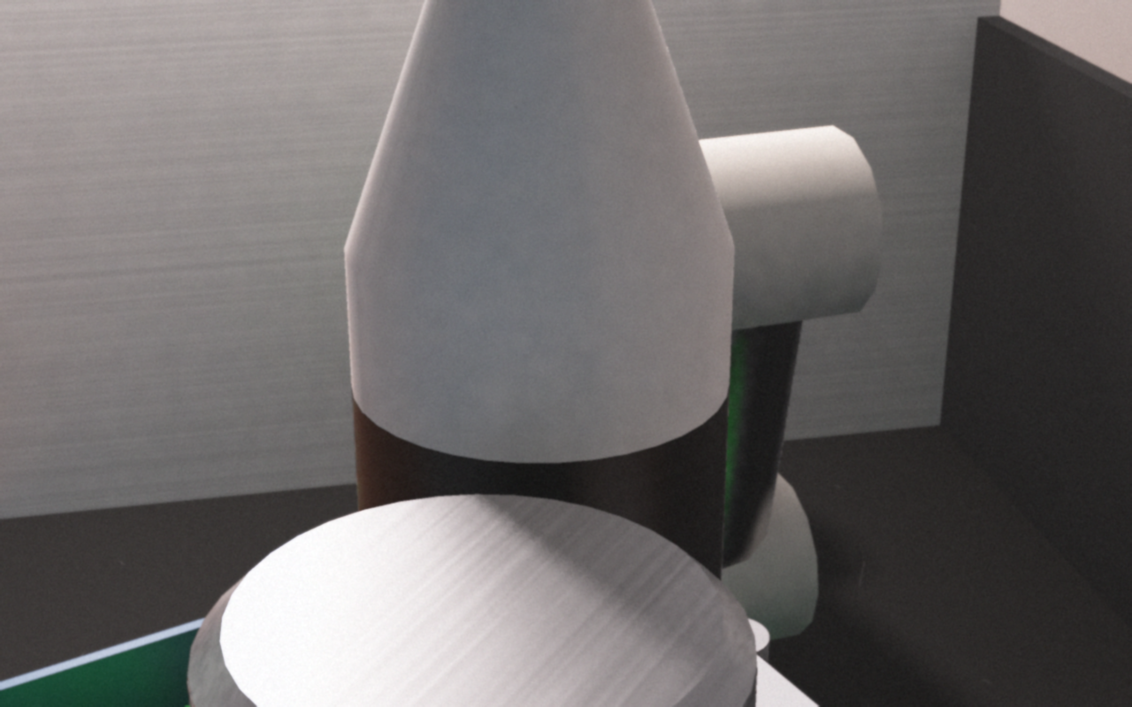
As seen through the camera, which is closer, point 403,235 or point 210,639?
point 210,639

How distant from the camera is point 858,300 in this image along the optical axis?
3.013ft

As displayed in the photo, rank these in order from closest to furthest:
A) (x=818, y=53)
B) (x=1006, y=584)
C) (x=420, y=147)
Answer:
(x=420, y=147) → (x=1006, y=584) → (x=818, y=53)

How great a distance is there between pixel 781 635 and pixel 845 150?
308 millimetres

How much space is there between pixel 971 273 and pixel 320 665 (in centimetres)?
140.2

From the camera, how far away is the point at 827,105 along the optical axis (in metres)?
1.49

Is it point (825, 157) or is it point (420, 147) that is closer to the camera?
point (420, 147)

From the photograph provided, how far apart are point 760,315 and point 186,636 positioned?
33.7cm

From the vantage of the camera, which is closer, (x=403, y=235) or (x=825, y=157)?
(x=403, y=235)

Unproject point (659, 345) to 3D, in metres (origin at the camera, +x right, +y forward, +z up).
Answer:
(0.013, 0.256, 0.001)

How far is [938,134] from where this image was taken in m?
1.52

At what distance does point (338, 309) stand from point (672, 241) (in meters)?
1.23

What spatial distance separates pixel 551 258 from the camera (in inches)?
9.75

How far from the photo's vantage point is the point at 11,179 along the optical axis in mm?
1370

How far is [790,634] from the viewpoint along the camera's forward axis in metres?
1.06

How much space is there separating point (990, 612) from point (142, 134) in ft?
2.44

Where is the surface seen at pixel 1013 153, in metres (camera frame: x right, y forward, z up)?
(0.363, 1.444, 0.162)

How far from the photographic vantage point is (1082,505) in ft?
4.53

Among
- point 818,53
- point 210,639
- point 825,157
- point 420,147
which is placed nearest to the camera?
point 210,639

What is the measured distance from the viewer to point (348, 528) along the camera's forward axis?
0.739 ft

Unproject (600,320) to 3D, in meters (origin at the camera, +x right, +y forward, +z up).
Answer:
(0.005, 0.250, 0.005)

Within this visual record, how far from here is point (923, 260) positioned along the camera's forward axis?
156.8 centimetres

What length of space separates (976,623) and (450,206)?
1.15 metres
